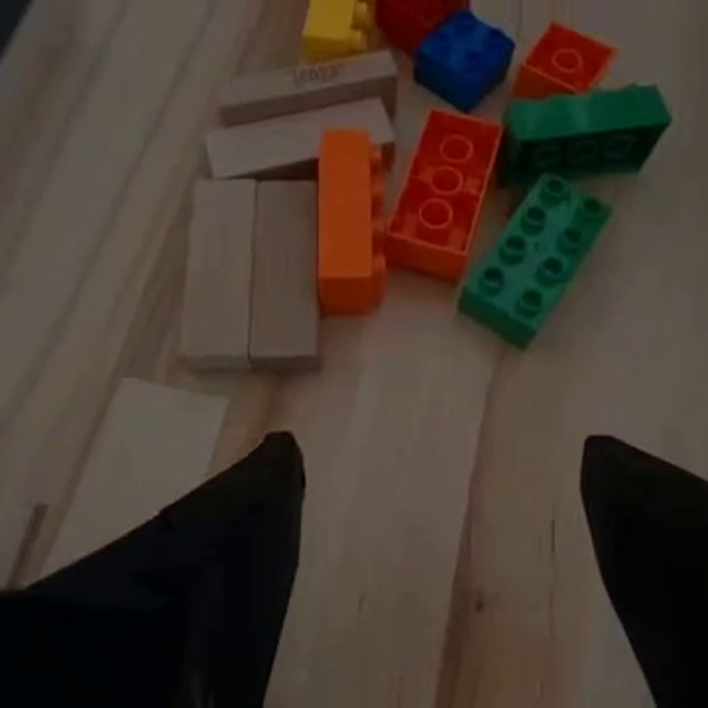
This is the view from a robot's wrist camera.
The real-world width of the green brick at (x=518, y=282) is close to 0.03 metres.
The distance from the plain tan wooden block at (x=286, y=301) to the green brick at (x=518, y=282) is 0.09 metres.
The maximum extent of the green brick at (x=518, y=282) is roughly 0.07 metres.
